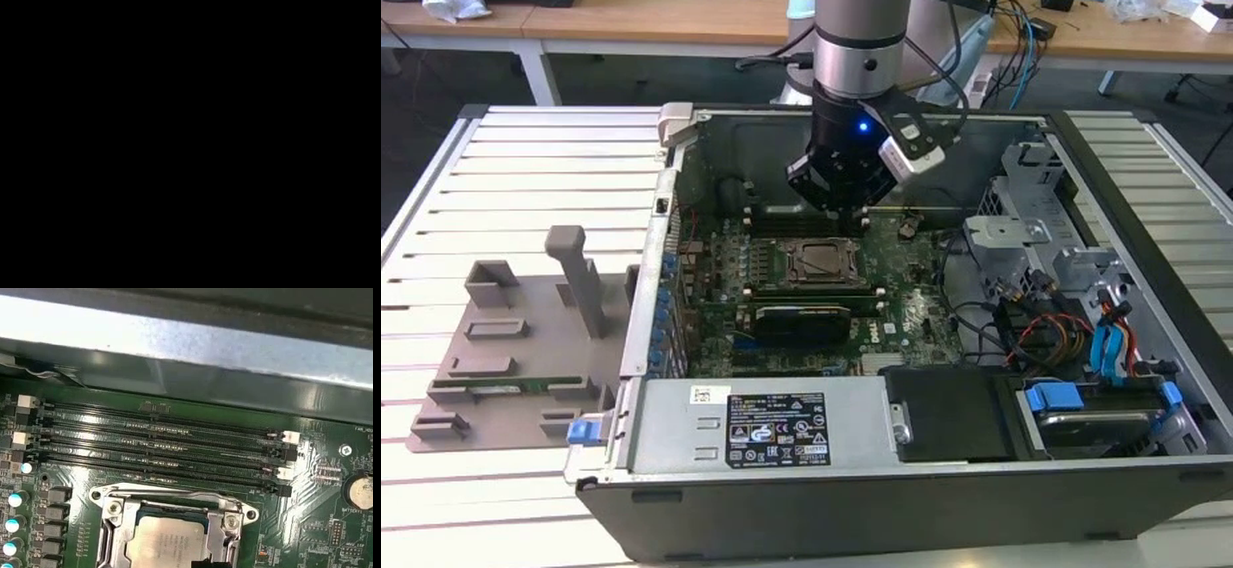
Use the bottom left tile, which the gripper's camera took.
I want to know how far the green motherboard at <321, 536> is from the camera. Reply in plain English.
I'd say 21 centimeters.
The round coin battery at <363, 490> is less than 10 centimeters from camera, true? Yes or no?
no
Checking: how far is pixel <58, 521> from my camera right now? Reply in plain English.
Depth: 20 centimeters.
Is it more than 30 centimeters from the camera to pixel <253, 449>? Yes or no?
no
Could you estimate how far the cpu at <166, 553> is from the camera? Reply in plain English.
It's about 20 centimeters away.
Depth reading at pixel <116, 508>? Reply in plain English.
Estimated at 20 centimeters.
